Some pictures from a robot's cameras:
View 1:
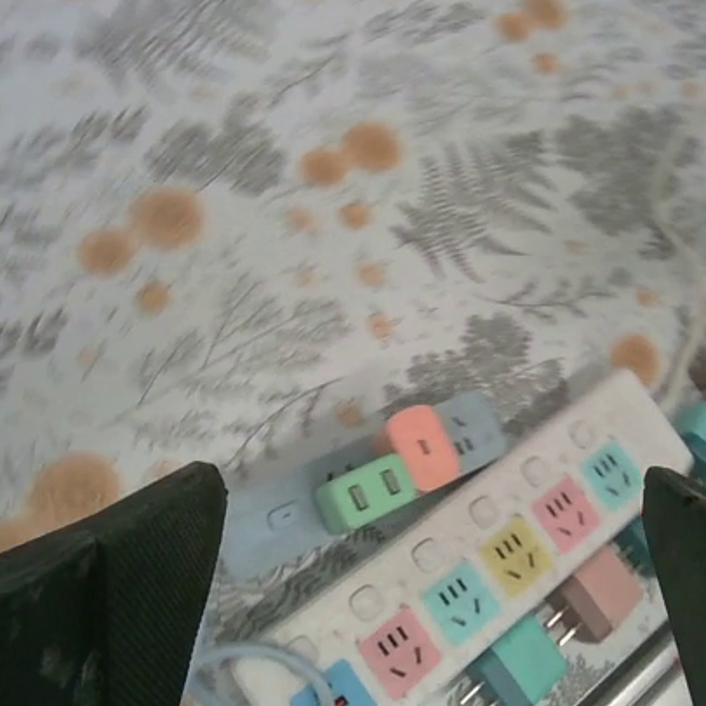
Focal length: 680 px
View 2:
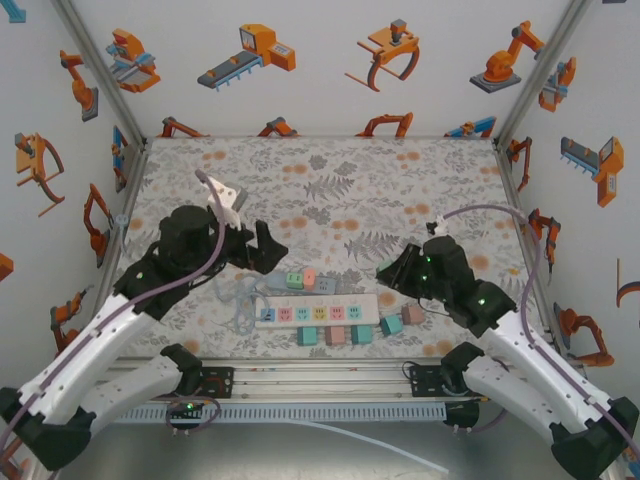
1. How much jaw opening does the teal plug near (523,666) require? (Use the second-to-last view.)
It measures about 4.6cm.
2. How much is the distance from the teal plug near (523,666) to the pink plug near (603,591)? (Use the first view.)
Somewhere around 6.7cm.
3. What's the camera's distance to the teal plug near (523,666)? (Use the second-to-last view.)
The teal plug near (523,666) sits about 37.5cm away.
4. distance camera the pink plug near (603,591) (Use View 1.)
Roughly 40.1cm from the viewpoint.
